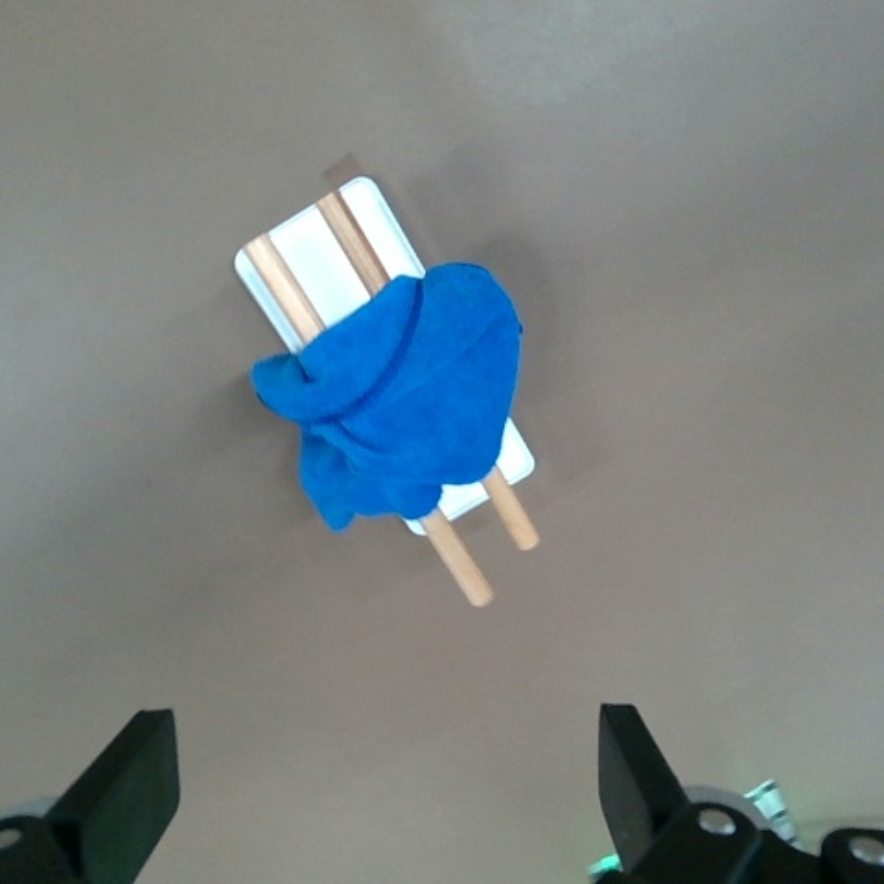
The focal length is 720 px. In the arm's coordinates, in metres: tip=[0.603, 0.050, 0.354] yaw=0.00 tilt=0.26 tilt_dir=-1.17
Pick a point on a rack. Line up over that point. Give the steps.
Rack: at (376, 214)
Spot straight below the gripper: (371, 435)
Error right in the image ≈ 0.011 m
Error up in the image ≈ 0.108 m
Image right, in the arm's axes = (cos(yaw), sin(yaw)) = (cos(0.00), sin(0.00)) = (1.000, 0.000)
Image up, in the arm's axes = (-sin(yaw), cos(yaw)) = (0.000, 1.000)
Move = error right × image right + error up × image up = 0.011 × (1.000, 0.000) + 0.108 × (0.000, 1.000) = (0.011, 0.108) m
Target = tip + move = (0.603, 0.050) + (0.011, 0.108) = (0.614, 0.158) m
Distance to move = √(0.011² + 0.108²) = 0.109 m
Lined up before moving (within 0.02 m)? 0.109 ≥ 0.02, so no
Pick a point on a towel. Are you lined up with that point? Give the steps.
Towel: at (404, 393)
Spot straight below the gripper: (371, 435)
Error right in the image ≈ 0.018 m
Error up in the image ≈ 0.022 m
Image right, in the arm's axes = (cos(yaw), sin(yaw)) = (cos(0.00), sin(0.00)) = (1.000, 0.000)
Image up, in the arm's axes = (-sin(yaw), cos(yaw)) = (0.000, 1.000)
Move = error right × image right + error up × image up = 0.018 × (1.000, 0.000) + 0.022 × (0.000, 1.000) = (0.018, 0.022) m
Target = tip + move = (0.603, 0.050) + (0.018, 0.022) = (0.621, 0.072) m
Distance to move = √(0.018² + 0.022²) = 0.028 m
Lined up (within 0.02 m)? 0.028 ≥ 0.02, so no
